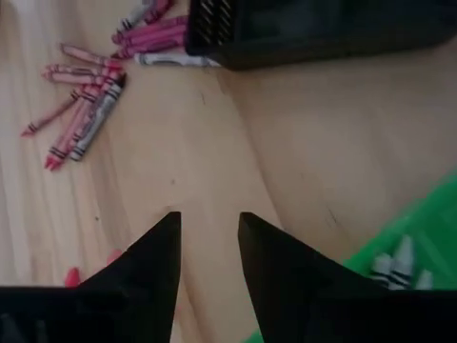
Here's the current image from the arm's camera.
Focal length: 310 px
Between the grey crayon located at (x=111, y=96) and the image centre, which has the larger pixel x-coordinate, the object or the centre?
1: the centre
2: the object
1
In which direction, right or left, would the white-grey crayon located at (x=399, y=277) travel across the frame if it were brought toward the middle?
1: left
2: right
1
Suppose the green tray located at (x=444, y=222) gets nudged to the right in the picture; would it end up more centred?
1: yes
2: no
2
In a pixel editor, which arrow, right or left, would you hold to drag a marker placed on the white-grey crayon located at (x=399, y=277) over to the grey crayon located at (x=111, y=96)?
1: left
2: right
1
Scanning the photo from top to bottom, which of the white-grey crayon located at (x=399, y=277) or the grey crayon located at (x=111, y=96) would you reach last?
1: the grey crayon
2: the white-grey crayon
2
